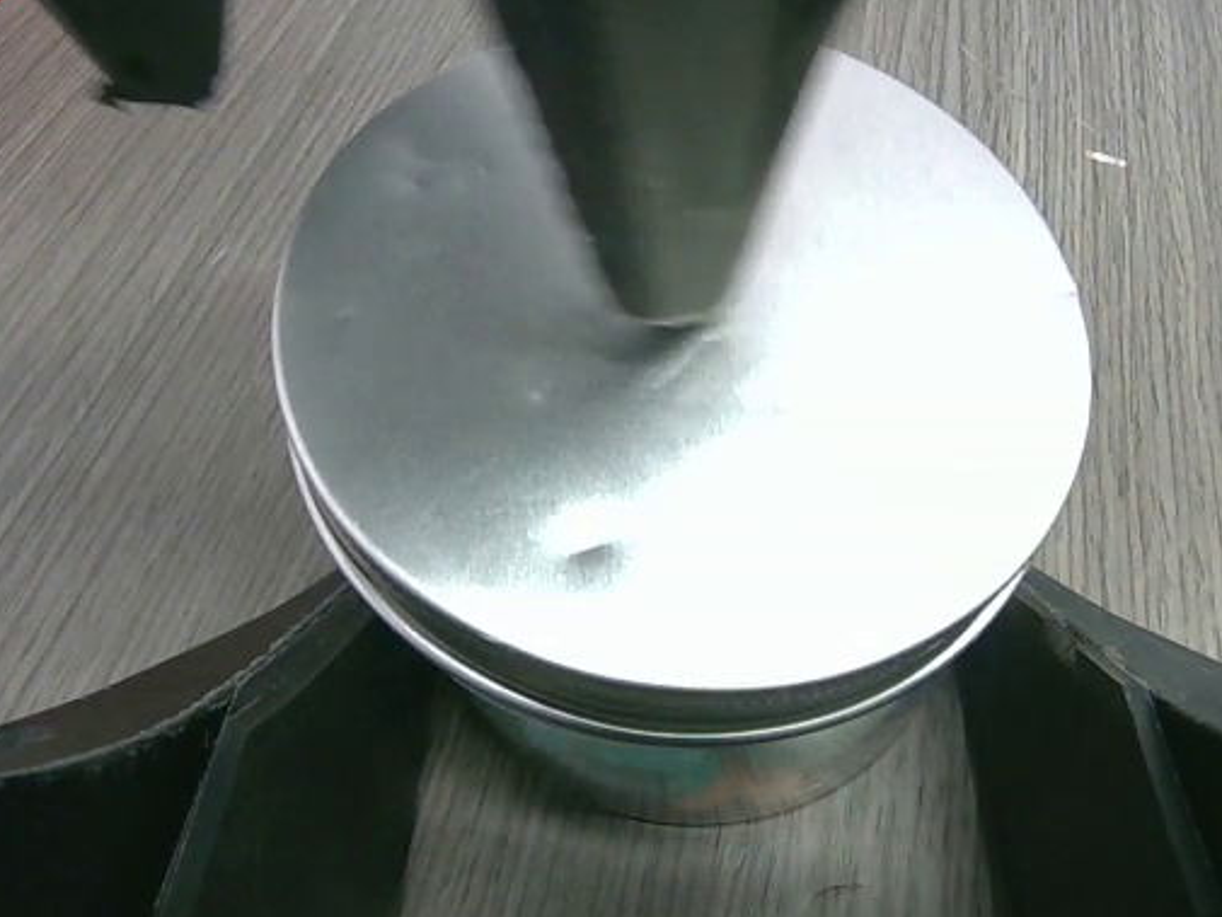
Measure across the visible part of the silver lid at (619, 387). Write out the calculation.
True size ≈ 7.7 cm
Endpoints: (279, 387), (1090, 387)
Size in the image = 1090 - 279 = 811 px
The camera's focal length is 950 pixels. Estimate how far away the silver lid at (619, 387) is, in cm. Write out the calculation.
Depth = focal length × true size / size in the image = 950 × 7.7 / 811 = 9.0 cm
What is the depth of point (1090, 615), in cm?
10.9
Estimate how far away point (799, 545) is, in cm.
8.2
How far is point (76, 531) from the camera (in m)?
0.16
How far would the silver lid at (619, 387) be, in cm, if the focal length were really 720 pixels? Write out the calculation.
Depth = focal length × true size / size in the image = 720 × 7.7 / 811 = 6.8 cm
